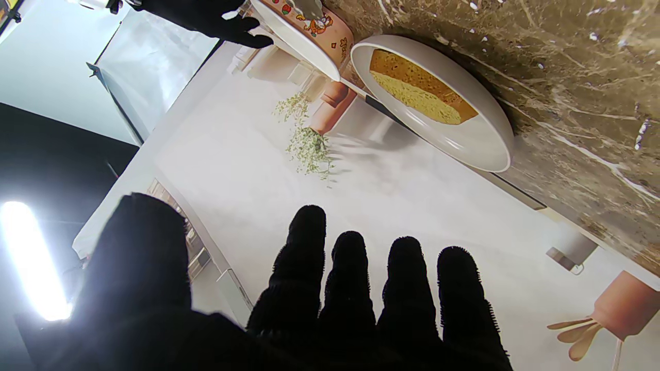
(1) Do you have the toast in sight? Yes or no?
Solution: Yes.
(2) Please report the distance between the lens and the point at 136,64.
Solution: 176.7 cm.
